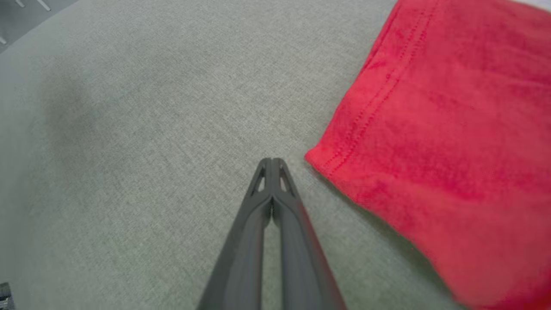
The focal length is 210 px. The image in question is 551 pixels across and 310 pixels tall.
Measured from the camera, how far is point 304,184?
126 mm

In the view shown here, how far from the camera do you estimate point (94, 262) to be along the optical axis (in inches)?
4.83

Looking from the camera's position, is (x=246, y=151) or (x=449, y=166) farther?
(x=246, y=151)

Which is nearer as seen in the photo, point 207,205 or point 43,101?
point 207,205

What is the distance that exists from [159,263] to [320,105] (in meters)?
0.144

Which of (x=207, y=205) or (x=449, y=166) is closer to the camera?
(x=449, y=166)

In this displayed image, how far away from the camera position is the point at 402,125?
101 mm

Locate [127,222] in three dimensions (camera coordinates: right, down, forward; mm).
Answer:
(-92, 44, 130)

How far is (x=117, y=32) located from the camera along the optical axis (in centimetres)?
22.5

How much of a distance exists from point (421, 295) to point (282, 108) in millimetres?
133

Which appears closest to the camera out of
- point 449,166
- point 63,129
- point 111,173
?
point 449,166

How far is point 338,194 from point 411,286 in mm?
56

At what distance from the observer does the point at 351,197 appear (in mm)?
101

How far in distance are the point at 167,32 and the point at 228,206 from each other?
0.198 meters

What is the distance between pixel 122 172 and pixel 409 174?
0.578ft

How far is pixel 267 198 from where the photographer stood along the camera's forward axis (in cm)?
7.7

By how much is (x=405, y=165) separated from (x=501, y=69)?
0.212 ft

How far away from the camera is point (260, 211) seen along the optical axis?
7.2cm

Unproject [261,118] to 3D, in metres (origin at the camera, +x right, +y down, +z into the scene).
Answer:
(-0.009, -0.024, 0.152)

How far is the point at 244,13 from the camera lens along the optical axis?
0.220 m

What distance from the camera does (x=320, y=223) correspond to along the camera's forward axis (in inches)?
4.56

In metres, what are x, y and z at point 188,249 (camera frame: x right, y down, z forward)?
(-0.049, 0.056, 0.118)

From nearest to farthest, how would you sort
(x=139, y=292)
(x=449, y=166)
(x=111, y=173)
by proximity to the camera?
(x=449, y=166)
(x=139, y=292)
(x=111, y=173)
